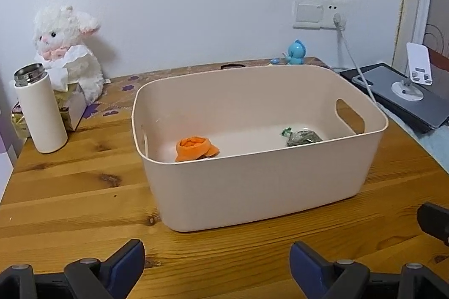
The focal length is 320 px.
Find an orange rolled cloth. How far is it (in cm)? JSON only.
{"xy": [195, 149], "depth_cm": 45.1}
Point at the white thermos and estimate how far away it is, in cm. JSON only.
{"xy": [41, 108], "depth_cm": 45.5}
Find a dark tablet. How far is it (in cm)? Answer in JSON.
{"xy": [428, 110], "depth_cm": 68.6}
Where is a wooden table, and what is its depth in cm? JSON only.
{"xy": [70, 207], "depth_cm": 40.6}
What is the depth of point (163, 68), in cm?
77.3
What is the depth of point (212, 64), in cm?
78.2
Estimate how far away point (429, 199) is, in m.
0.398
